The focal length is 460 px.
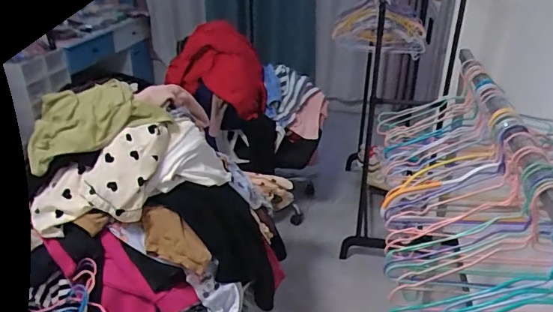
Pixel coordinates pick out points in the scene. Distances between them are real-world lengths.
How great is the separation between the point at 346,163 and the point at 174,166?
5.971 ft

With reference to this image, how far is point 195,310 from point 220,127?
147.1 centimetres

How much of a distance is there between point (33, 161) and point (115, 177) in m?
0.267

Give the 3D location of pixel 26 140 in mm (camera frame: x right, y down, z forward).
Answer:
(-691, -42, 1280)

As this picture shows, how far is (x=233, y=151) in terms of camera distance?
8.761 ft

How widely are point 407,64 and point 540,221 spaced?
1512 mm

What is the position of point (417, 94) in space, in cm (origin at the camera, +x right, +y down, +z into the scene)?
(61.7, -27.0, 202.2)

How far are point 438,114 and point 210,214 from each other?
26.03 inches

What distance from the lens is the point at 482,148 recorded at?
893 millimetres

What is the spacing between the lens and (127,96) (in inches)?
51.82

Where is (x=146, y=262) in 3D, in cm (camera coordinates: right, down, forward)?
(-33.6, 27.6, 119.8)

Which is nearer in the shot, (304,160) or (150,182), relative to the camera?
(150,182)

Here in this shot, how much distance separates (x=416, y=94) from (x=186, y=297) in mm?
1321

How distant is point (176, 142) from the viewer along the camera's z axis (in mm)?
1296

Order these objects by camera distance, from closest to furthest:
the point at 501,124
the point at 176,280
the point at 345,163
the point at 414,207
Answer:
the point at 501,124 → the point at 414,207 → the point at 176,280 → the point at 345,163

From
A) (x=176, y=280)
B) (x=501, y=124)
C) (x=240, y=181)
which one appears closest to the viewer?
(x=501, y=124)

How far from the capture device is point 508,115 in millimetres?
811

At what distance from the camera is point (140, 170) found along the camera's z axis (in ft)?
3.930

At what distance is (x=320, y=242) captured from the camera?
96.30 inches

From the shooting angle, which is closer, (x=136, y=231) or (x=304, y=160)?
(x=136, y=231)

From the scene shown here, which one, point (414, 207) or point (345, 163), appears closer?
point (414, 207)

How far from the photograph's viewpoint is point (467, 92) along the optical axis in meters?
1.113

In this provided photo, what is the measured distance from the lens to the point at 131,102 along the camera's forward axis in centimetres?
128.7
